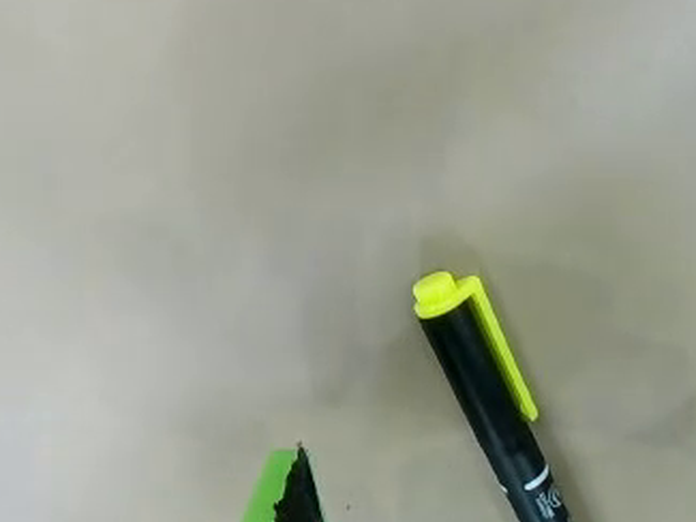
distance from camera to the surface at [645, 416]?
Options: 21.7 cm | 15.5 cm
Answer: 15.5 cm
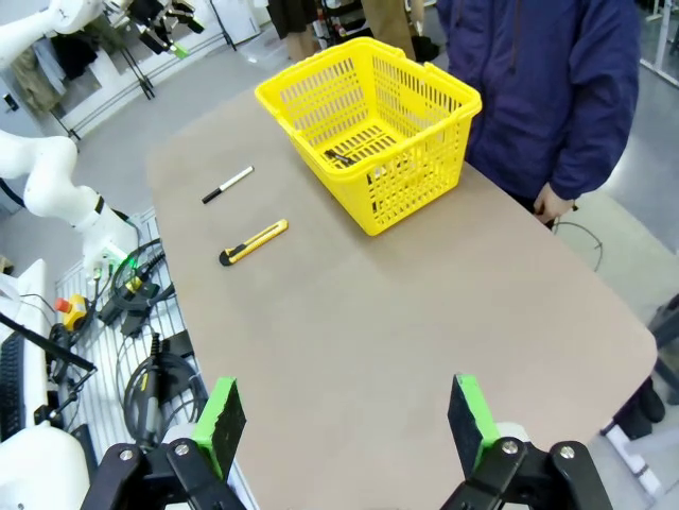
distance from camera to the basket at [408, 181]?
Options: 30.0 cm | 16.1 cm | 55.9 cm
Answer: 55.9 cm
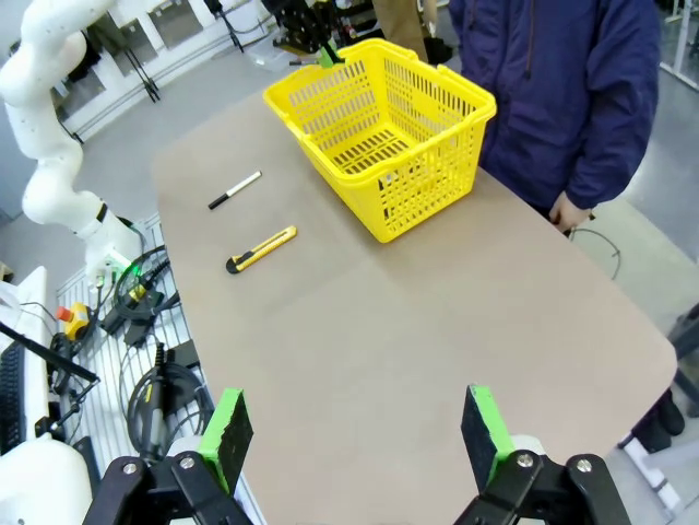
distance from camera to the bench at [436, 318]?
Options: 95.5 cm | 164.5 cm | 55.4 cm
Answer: 55.4 cm
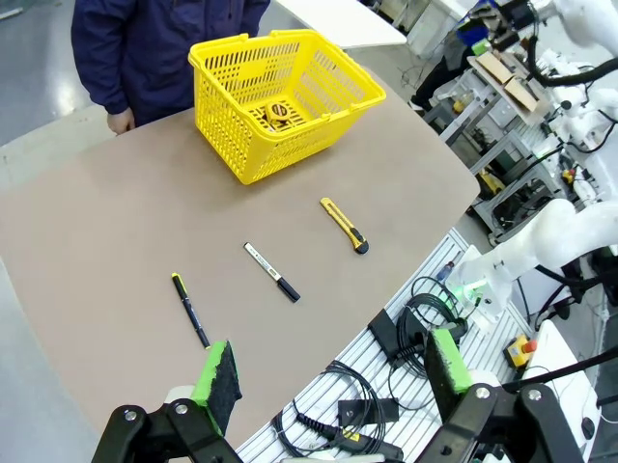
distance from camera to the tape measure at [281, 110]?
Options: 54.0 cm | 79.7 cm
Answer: 79.7 cm
